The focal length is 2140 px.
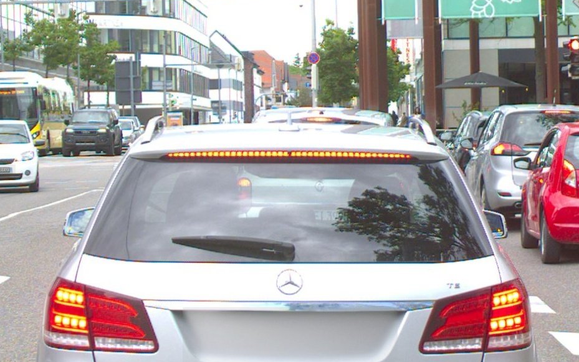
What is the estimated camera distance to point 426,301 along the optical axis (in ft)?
23.2

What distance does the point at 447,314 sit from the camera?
7.02 metres

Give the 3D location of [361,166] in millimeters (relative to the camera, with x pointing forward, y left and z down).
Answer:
(7377, -249, -51)

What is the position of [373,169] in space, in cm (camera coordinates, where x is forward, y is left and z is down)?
(737, -29, -4)

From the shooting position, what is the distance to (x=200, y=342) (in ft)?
23.1

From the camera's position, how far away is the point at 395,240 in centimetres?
712

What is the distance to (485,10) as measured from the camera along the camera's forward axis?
75.7m

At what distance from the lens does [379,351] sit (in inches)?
272

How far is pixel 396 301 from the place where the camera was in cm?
705

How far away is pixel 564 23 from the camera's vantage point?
75690 mm

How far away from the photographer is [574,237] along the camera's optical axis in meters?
21.4
